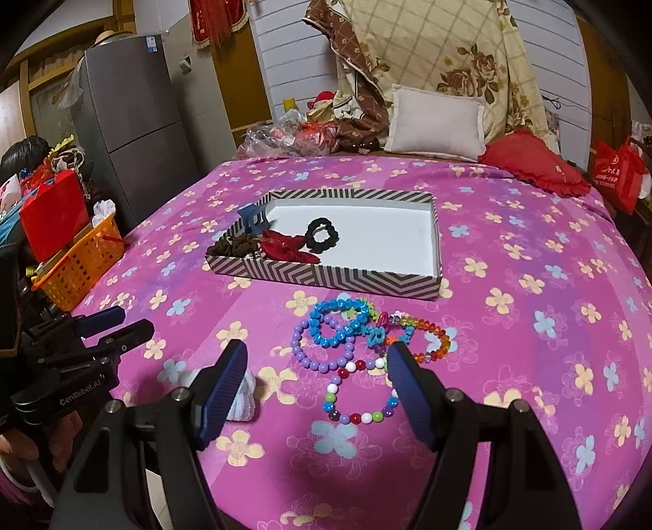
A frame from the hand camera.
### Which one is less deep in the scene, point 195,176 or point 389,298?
Point 389,298

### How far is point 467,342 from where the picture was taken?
8.5 inches

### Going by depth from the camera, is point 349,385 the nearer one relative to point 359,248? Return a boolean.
True

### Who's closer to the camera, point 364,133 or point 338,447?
Point 338,447

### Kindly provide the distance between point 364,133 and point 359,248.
29.0 inches

